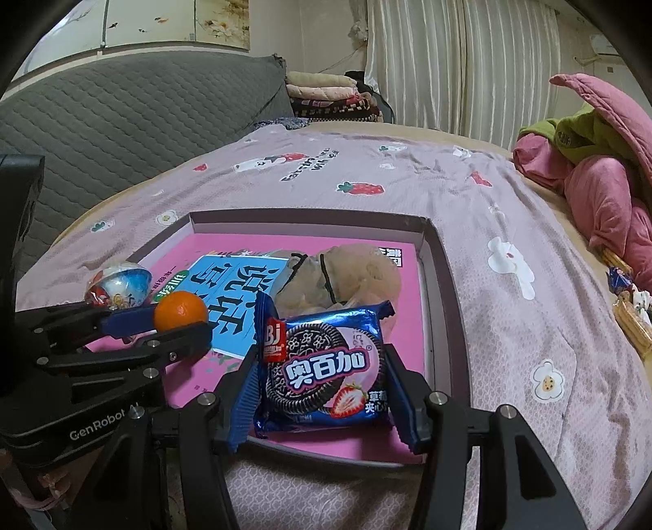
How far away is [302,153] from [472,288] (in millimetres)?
536

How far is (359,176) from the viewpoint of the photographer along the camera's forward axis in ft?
1.414

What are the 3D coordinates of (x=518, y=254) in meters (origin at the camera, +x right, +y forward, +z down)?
(0.234, 0.232, -0.038)

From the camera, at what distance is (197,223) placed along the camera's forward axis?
0.300 meters

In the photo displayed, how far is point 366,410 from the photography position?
3.67 inches

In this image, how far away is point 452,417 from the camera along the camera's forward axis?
6.2cm

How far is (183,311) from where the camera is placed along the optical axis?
0.460ft

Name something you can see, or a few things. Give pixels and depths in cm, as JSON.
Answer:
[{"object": "box", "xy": [444, 294], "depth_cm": 16.0}, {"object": "cookie packet", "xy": [326, 367], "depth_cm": 10.1}]

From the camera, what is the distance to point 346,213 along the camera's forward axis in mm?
254

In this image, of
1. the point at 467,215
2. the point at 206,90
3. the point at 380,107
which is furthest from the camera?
the point at 380,107

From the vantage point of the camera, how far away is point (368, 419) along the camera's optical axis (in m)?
0.092

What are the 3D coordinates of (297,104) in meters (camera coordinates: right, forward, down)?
(-0.197, 1.496, -1.344)

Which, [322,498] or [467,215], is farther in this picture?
[467,215]

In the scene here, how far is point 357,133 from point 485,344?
95.8 cm

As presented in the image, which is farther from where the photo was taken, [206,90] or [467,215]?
[206,90]

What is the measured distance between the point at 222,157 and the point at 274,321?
69.6 centimetres

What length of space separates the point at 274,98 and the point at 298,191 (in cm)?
141.8

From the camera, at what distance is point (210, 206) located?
36.4 centimetres
